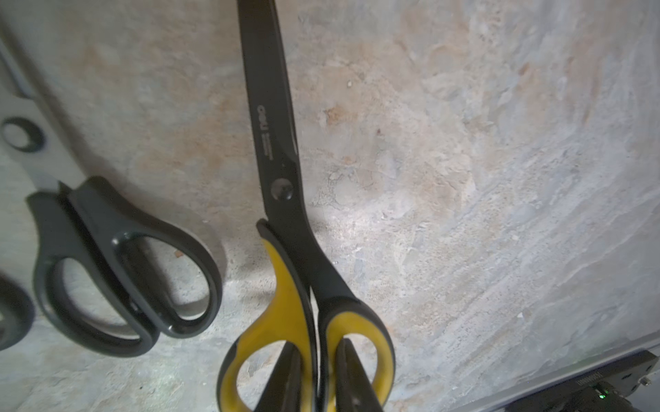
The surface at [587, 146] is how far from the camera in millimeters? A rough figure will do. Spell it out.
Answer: one hundred twenty-eight millimetres
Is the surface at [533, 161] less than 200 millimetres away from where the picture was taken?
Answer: yes
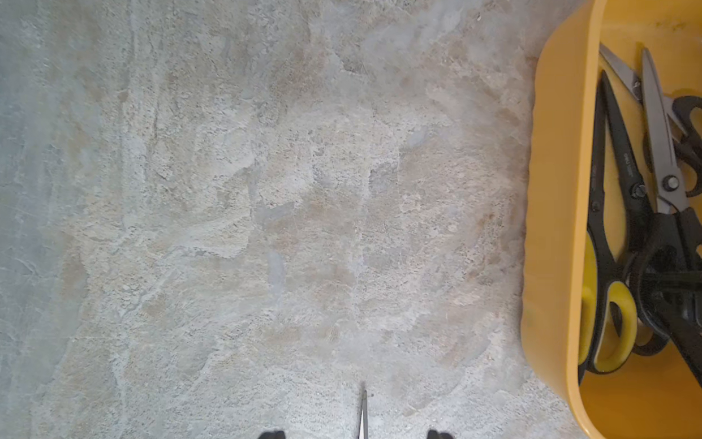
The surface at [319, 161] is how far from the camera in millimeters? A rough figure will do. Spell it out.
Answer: two hundred twenty-four millimetres
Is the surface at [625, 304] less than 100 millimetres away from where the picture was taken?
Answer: no
